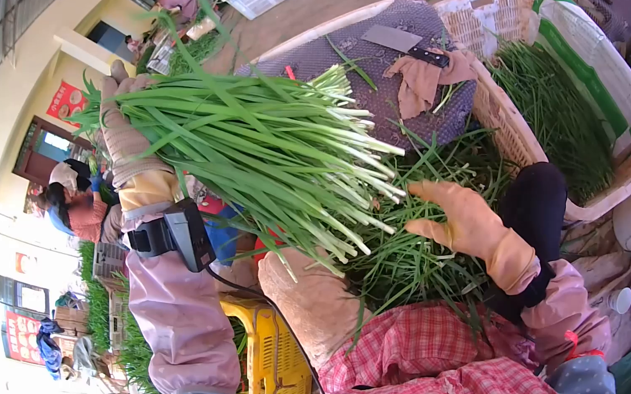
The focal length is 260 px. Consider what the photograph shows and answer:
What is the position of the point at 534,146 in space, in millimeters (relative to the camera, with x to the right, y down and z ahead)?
(394, -92, 332)

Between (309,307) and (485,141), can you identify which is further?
(485,141)

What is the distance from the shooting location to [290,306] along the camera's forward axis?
17.24 inches

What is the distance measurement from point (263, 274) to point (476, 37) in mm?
947

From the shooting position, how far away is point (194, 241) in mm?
216

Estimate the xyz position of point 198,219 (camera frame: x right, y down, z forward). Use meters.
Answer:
(-0.107, 0.020, 0.217)

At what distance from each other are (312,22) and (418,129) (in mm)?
1449

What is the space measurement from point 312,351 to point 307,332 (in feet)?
0.15

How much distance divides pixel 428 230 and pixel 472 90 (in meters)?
0.34

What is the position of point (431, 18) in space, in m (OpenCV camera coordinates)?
(0.302, -0.472, 0.506)

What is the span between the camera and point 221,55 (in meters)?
1.91

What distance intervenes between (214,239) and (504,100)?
80.8cm

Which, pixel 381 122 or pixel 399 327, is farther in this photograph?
pixel 381 122

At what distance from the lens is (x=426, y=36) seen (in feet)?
1.61

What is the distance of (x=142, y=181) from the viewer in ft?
0.67

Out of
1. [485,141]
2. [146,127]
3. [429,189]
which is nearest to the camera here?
[146,127]

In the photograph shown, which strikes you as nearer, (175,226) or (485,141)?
(175,226)

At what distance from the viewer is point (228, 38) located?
6.479ft

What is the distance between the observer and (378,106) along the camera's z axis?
504mm

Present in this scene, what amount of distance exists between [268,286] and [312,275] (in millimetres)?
85

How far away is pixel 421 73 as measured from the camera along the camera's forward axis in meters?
0.45

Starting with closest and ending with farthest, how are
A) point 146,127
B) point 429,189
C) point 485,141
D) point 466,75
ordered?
point 146,127 → point 429,189 → point 466,75 → point 485,141

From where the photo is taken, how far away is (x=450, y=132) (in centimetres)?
44.0
